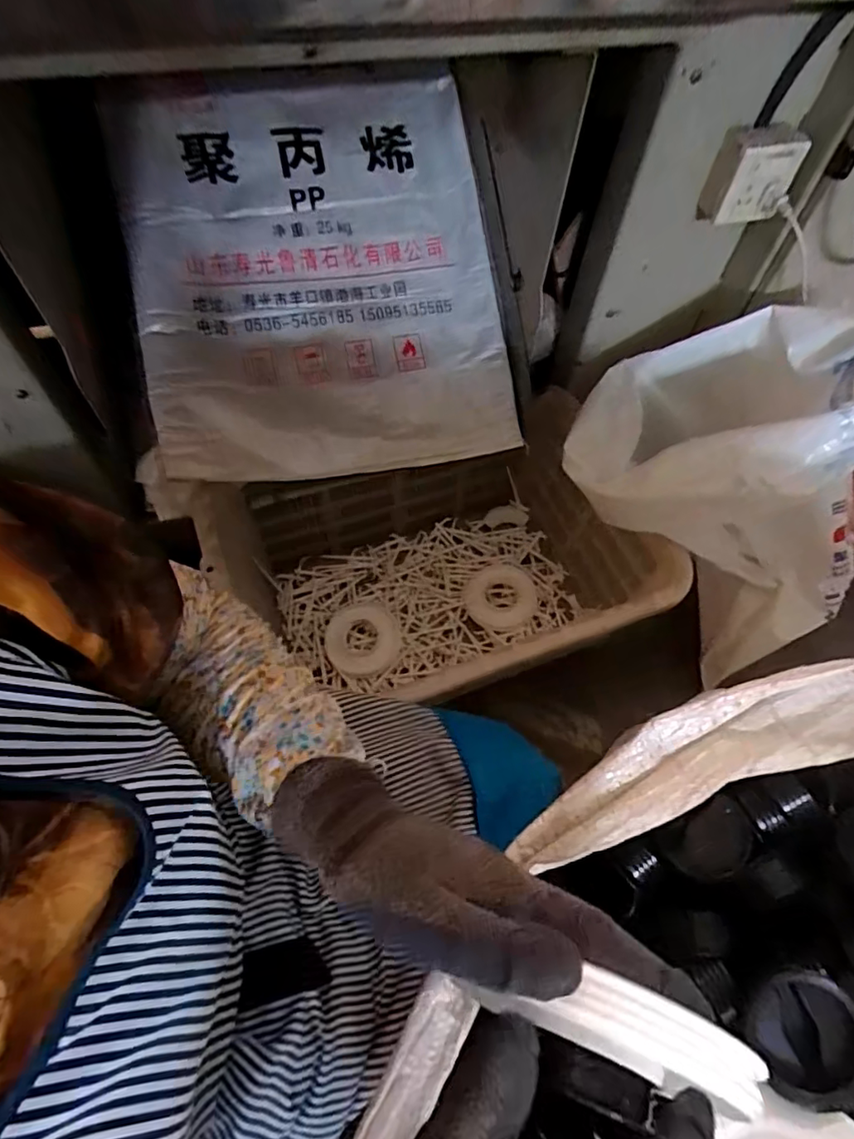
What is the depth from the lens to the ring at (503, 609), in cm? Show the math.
Edges: (463, 598), (538, 598)
True size parallel to the image plane ≈ 13.8 cm
Size in the image = 538 − 463 = 75 px
Focal length ≈ 560 px
Depth = focal length × true size ÷ size in the image = 560 × 13.8 ÷ 75 = 103.0 cm
